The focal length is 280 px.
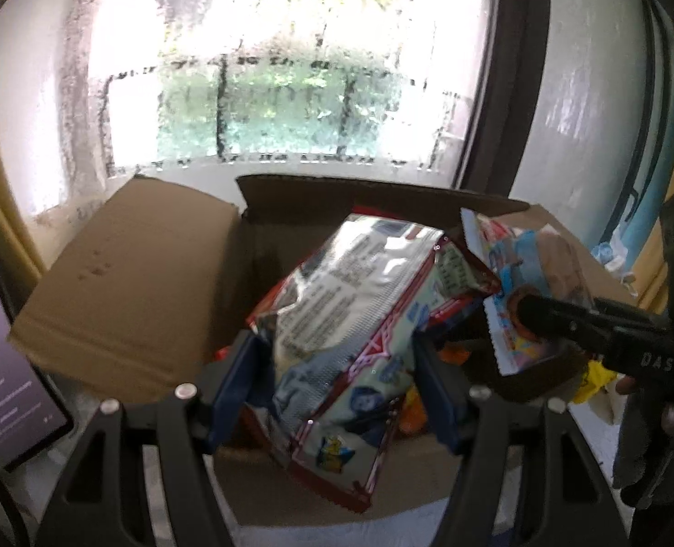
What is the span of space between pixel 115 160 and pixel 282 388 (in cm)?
30.5

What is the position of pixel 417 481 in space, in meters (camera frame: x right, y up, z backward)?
(0.046, -0.118, -0.121)

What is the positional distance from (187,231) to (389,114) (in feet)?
0.801

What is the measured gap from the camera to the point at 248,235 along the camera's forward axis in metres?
0.267

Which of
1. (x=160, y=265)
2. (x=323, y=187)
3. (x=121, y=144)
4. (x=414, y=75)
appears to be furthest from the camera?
(x=414, y=75)

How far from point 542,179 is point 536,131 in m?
0.097

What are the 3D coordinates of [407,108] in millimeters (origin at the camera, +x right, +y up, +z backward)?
(84, 191, -277)

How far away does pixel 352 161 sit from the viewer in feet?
0.996

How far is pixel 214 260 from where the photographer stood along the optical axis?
0.185 metres

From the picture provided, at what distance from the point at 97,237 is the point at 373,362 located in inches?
7.14

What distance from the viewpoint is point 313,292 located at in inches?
4.29

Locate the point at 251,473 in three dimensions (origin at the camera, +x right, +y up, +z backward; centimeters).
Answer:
(-3.5, -8.4, -9.2)

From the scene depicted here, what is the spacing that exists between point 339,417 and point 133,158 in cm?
31.4

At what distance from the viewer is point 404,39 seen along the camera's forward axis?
0.219 metres

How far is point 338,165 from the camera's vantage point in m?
0.302

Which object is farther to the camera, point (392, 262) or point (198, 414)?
point (392, 262)

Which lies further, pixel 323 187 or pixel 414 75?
pixel 414 75

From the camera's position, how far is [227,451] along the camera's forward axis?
9.3 centimetres

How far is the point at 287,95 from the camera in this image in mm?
235

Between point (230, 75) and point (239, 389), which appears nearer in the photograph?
point (239, 389)

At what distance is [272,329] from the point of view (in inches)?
4.11

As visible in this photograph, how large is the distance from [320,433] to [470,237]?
15.1cm

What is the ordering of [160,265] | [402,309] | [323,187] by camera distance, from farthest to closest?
[323,187] → [160,265] → [402,309]
